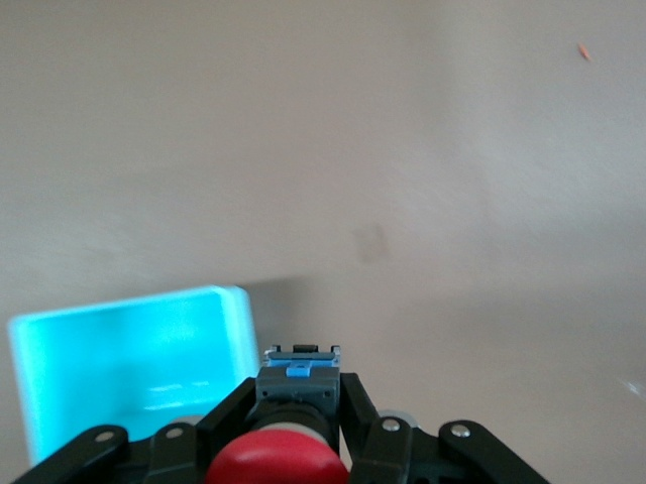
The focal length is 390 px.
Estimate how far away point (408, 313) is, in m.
0.315
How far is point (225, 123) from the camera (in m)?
0.315
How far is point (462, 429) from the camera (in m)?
0.110
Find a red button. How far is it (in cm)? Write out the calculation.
Pixel: (275, 460)
Endpoints: (216, 455), (338, 455)
Size in the image = 338 − 216 = 122 px
Physical size ≈ 3.0 cm
Depth = focal length × physical size ÷ size in the image = 390 × 3.0 ÷ 122 = 9.6 cm
